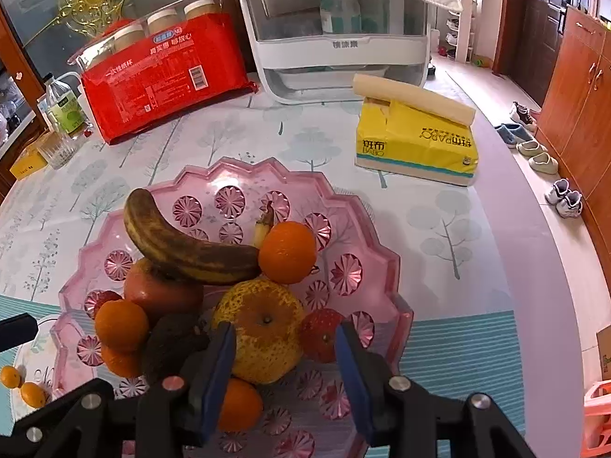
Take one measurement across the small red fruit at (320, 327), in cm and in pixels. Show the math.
Physical size: about 3.2 cm
Edges: (313, 360), (325, 308)
Size in pixels = sqrt((325 - 313)^2 + (360 - 308)^2) = 53 px
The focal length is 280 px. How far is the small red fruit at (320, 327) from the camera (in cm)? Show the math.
Depth = focal length * physical size / size in pixels = 280 * 3.2 / 53 = 16.9 cm
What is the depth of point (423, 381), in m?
0.182
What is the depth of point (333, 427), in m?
0.138
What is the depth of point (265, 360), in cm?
16.0
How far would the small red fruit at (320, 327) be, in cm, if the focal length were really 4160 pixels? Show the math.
Depth = focal length * physical size / size in pixels = 4160 * 3.2 / 53 = 251.2 cm
